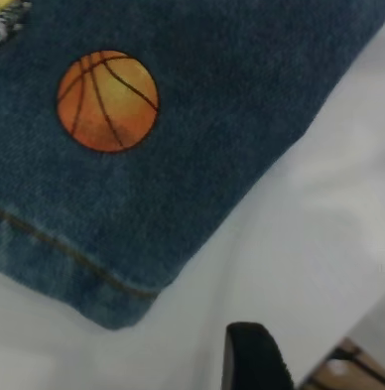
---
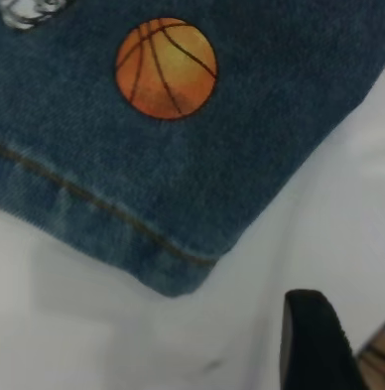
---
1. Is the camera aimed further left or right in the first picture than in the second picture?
Right
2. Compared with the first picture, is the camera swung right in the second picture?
No
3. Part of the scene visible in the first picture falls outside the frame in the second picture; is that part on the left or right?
Right
